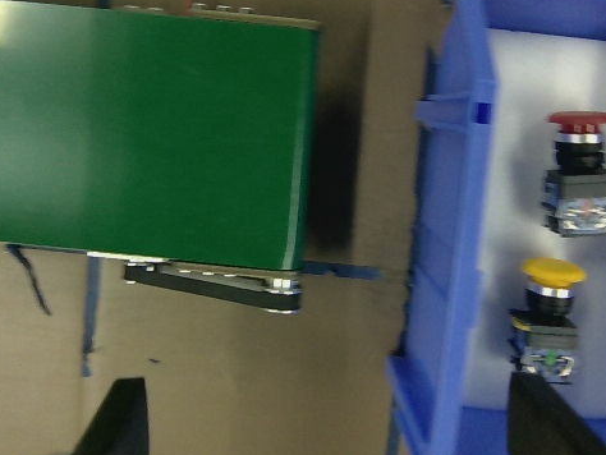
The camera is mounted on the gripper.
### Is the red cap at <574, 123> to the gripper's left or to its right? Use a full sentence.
Aligning the TCP with the red cap at <574, 123> requires a shift to the right.

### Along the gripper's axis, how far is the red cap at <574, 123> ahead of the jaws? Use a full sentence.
Counting only the direction the gripper points, the red cap at <574, 123> is ahead of the jaw tips by 22.1 cm.

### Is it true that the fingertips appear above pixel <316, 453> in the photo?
Yes.

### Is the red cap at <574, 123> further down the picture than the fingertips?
No.

